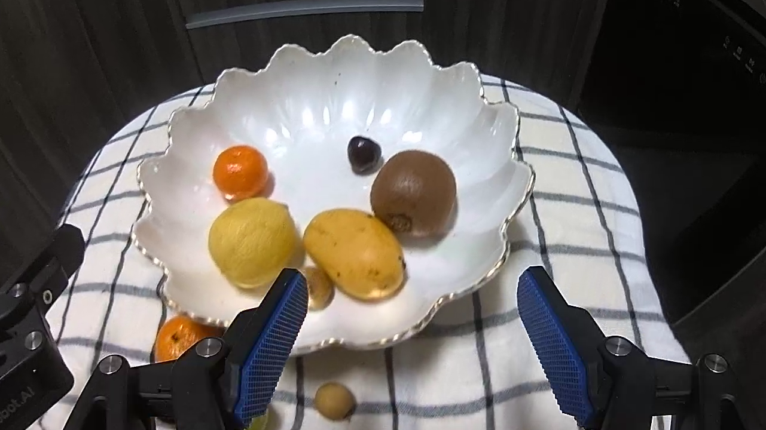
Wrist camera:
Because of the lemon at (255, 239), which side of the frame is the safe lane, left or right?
Right
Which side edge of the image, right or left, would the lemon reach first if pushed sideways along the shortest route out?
Left
